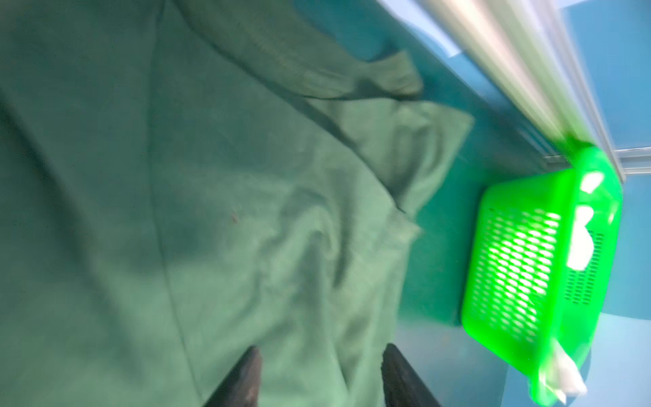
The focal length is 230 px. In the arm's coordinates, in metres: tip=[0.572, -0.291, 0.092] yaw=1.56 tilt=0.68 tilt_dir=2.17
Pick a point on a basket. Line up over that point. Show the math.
Basket: at (532, 301)
Going straight down, the gripper lands at: (264, 283)
Offset right in the picture ≈ 0.263 m
Offset up in the picture ≈ -0.053 m
Picture right, in the arm's axes = (cos(yaw), sin(yaw)) = (cos(1.56), sin(1.56)) = (0.011, 1.000)
Picture up, in the arm's axes = (-sin(yaw), cos(yaw)) = (-1.000, 0.011)
Move = offset right × picture right + offset up × picture up = 0.263 × (0.011, 1.000) + (-0.053) × (-1.000, 0.011) = (0.056, 0.262) m
New position = tip + move = (0.572, -0.291) + (0.056, 0.262) = (0.628, -0.029) m
Length of the move = √(0.056² + 0.262²) = 0.268 m
Already lined up (within 0.02 m)? 0.268 ≥ 0.02, so no
